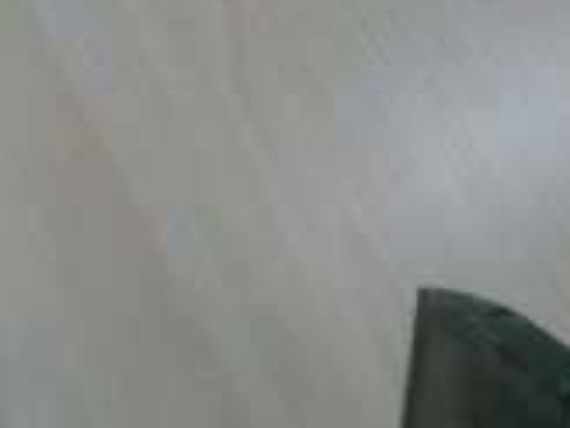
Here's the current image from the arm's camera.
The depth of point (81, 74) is 0.205 m.
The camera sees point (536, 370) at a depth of 0.084 m.
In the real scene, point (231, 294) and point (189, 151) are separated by 0.043 m, point to point.
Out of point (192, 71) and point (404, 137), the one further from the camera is point (404, 137).
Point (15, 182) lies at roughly 0.180 m from the camera.
